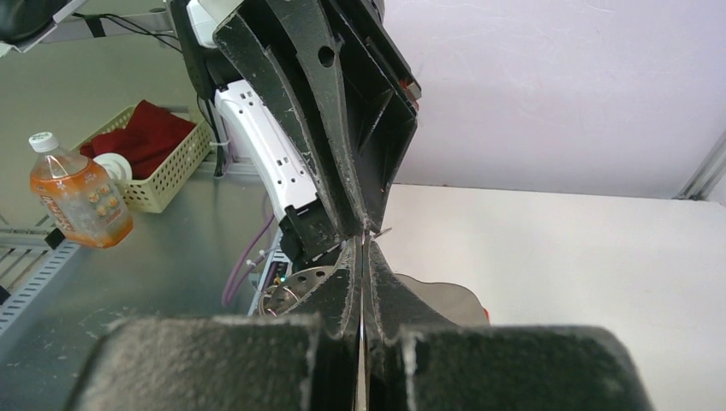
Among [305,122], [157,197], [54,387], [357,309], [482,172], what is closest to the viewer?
[357,309]

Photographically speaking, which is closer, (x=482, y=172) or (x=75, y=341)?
(x=75, y=341)

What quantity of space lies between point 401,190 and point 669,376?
0.502 metres

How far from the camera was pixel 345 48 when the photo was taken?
0.178 metres

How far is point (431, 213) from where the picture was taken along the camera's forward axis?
2.336 feet

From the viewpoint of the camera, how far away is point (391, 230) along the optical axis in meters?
0.677

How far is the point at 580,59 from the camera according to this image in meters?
0.650

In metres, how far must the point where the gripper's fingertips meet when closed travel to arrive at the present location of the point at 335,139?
0.049

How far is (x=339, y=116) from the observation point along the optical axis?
16.1 centimetres

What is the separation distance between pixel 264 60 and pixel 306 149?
0.158 feet

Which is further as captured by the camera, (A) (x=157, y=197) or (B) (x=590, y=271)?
(A) (x=157, y=197)

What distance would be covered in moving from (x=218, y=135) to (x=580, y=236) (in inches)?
29.26

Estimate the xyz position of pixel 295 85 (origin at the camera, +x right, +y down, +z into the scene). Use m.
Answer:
(-0.033, -0.057, 0.175)

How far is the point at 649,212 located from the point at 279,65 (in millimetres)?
812

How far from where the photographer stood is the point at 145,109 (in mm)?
812

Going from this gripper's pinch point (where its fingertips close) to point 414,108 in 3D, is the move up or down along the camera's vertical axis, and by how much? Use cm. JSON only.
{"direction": "up", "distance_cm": 7.0}

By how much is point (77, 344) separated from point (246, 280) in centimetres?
23.3

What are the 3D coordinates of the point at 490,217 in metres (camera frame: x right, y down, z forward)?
(0.239, 0.022, 0.707)

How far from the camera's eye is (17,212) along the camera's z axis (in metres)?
0.688

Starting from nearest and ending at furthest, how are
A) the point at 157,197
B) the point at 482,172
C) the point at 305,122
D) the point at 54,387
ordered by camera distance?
1. the point at 305,122
2. the point at 54,387
3. the point at 157,197
4. the point at 482,172

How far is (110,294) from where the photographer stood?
560 millimetres

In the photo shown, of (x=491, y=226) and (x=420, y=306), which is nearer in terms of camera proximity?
(x=420, y=306)

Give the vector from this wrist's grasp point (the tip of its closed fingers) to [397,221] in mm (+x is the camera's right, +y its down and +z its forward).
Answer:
(61, 13, 548)

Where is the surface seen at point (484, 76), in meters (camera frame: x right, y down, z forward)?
(0.219, -0.239, 0.683)

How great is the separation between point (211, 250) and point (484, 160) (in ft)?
1.888

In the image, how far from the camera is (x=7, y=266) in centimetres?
60.2

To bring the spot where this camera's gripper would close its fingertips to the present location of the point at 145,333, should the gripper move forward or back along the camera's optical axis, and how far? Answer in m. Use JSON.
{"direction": "back", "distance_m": 0.117}
